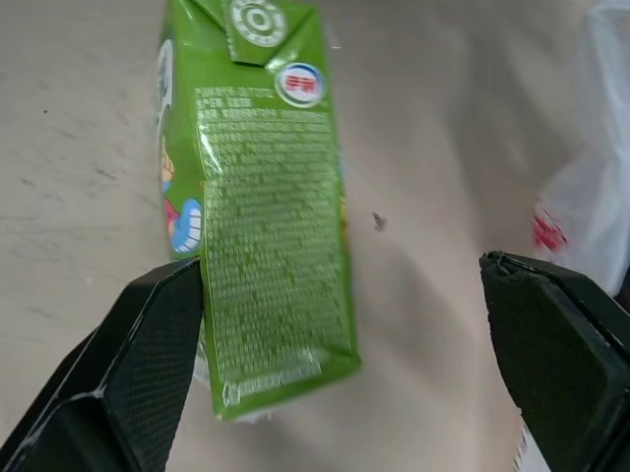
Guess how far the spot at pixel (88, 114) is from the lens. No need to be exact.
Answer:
That's 12 centimeters.
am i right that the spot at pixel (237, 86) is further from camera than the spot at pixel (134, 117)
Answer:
no
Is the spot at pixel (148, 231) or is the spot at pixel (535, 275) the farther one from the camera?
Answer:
The spot at pixel (148, 231) sits farther back.
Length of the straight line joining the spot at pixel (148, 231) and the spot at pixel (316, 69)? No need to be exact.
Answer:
It comes to 7 centimeters.
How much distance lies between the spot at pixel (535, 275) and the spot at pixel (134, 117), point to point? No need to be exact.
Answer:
Just about 12 centimeters.
